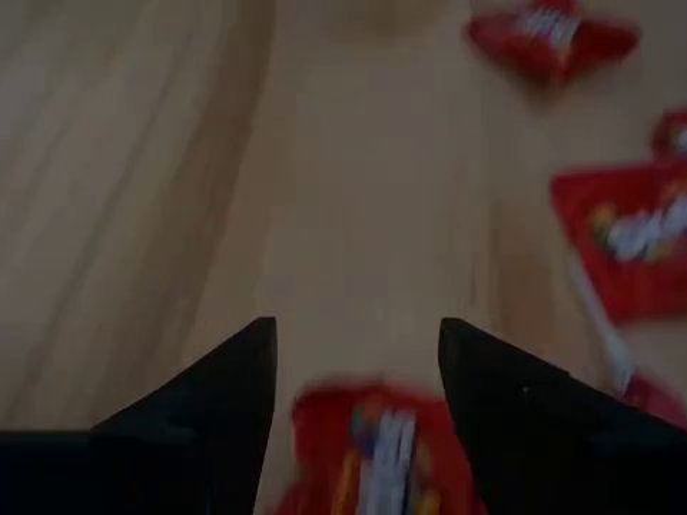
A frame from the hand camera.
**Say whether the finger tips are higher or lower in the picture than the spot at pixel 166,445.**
higher

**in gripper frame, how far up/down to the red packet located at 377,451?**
1.6 inches down

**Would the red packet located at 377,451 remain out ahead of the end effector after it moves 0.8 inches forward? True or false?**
false

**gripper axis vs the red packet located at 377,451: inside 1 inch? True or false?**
false

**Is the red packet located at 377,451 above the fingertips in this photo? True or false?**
false

